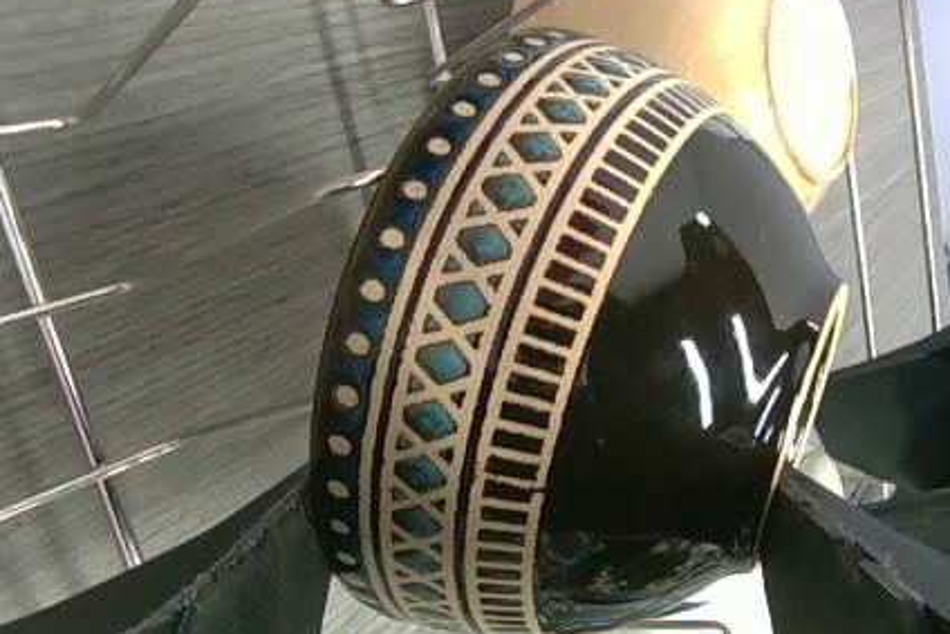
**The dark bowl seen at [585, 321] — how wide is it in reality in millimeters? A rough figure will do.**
70

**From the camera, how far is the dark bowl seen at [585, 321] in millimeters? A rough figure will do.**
113

